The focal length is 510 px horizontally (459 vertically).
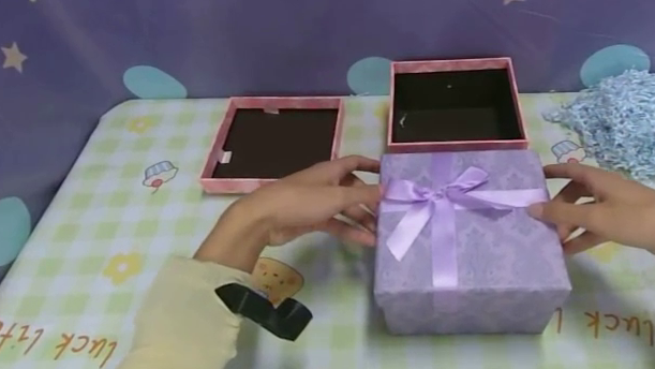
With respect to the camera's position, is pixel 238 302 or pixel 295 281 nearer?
pixel 238 302

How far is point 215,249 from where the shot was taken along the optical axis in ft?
1.286

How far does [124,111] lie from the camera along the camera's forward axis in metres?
0.751

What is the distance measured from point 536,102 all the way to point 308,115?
308 millimetres

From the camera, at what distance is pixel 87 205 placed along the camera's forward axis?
2.168ft

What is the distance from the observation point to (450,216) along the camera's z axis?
0.427 metres

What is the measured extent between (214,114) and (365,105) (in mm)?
207

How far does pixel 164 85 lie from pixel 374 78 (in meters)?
0.294

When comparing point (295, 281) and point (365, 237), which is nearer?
point (365, 237)

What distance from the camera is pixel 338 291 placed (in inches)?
21.18

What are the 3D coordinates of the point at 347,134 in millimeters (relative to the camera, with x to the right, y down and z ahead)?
(26, -73, 672)

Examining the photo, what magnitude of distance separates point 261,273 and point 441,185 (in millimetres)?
228

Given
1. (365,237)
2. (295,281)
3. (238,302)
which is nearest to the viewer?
(238,302)

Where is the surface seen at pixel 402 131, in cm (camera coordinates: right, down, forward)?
(9.8, -7.6, 65.5)

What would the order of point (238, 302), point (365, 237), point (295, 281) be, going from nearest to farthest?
point (238, 302), point (365, 237), point (295, 281)

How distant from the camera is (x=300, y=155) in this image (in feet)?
2.276

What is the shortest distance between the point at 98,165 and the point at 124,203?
8.7 centimetres

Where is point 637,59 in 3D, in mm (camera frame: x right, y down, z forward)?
(397, -176, 598)

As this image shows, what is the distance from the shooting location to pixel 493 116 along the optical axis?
2.049ft

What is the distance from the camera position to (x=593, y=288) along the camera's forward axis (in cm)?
49.0

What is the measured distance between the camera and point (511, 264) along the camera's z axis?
0.392 m

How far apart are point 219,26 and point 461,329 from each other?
1.523 feet
